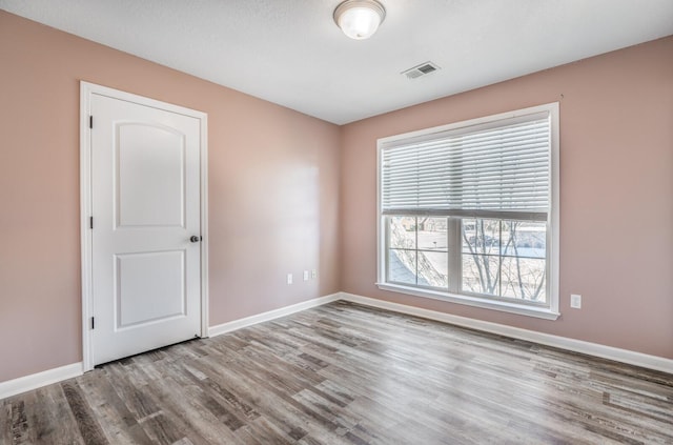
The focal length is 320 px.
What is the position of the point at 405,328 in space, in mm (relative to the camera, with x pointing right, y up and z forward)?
(731, -1126, 3348)

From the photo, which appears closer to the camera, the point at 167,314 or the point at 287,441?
the point at 287,441

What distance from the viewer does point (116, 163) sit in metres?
2.56

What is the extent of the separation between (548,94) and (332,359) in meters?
3.05

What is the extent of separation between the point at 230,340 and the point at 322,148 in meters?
2.65

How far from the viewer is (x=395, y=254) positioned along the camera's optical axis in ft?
13.6

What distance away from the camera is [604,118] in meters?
2.63

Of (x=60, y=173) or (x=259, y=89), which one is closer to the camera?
(x=60, y=173)

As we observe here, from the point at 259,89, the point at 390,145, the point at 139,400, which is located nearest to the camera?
the point at 139,400

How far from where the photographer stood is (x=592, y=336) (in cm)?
269

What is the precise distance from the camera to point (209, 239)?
3150mm

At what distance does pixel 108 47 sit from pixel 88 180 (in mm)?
1074

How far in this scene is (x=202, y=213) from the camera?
10.1ft

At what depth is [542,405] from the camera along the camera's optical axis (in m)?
1.98

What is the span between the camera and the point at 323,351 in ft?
9.11

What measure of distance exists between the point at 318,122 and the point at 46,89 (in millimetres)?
2760

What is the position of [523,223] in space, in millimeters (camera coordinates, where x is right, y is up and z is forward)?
(1845, -10, 3119)

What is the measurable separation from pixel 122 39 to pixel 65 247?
1.63 meters

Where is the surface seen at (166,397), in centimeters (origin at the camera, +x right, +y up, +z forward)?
(-112, -116, 209)

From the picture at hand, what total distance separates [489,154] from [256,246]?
8.83 feet

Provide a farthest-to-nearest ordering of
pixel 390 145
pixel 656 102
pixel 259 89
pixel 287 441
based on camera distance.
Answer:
pixel 390 145, pixel 259 89, pixel 656 102, pixel 287 441

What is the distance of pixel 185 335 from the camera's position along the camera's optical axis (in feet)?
9.84
